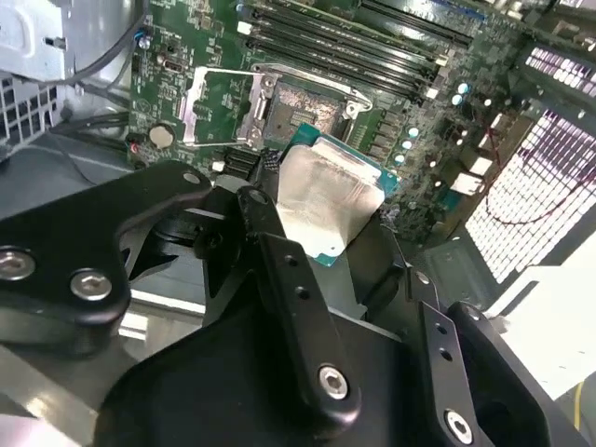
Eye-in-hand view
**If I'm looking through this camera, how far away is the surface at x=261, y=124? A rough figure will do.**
The camera is 0.31 m from the surface at x=261, y=124.

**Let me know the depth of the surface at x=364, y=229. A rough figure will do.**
Close to 0.15 m.

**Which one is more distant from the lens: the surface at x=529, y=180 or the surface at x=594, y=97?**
My answer is the surface at x=529, y=180.

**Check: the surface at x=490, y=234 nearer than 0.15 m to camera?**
No

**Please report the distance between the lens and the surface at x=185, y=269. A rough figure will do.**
It's roughly 0.27 m from the lens.

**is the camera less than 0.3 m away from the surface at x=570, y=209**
Yes

